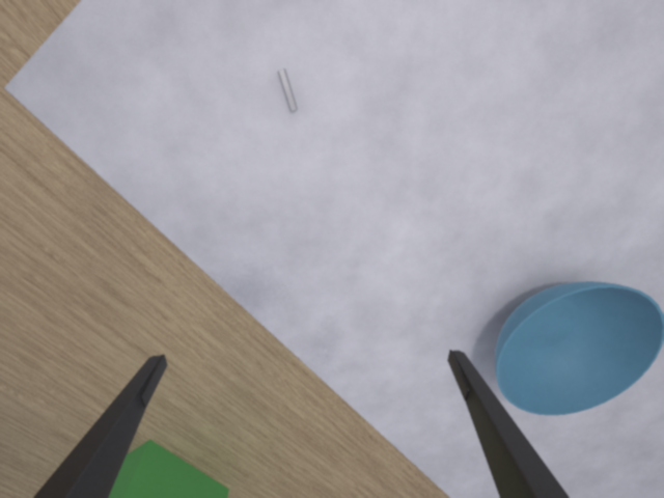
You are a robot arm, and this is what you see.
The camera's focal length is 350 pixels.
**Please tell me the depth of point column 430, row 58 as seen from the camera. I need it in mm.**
313 mm

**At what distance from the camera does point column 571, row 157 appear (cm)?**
35.8 cm

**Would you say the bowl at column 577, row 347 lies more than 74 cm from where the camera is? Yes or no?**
no

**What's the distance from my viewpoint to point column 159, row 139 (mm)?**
329 mm

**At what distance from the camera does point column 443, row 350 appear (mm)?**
459 mm

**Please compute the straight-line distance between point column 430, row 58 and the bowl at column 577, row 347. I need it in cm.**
40.2 cm

